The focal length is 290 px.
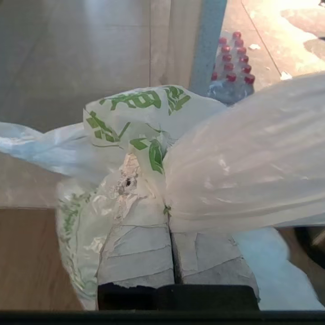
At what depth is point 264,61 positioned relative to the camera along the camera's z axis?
1494 millimetres

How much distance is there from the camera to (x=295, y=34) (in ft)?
5.677

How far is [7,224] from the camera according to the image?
78.9 cm

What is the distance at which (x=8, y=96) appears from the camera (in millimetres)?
1177

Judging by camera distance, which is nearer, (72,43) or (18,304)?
(18,304)

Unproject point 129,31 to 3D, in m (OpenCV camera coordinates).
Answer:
(-0.188, -0.733, 1.633)

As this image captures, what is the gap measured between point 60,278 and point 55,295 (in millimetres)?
40

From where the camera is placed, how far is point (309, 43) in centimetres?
166.8

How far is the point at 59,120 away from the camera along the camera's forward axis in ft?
3.590

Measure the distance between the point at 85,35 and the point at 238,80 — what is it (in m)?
0.992

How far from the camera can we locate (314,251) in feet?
2.649

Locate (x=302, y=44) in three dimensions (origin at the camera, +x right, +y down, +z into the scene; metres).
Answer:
(0.745, -0.635, 1.647)

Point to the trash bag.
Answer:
[134, 117]

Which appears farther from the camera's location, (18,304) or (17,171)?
(17,171)

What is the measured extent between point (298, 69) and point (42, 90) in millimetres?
1191

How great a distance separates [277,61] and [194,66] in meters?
1.137

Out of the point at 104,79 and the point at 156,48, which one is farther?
the point at 156,48

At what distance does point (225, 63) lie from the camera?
1.060m
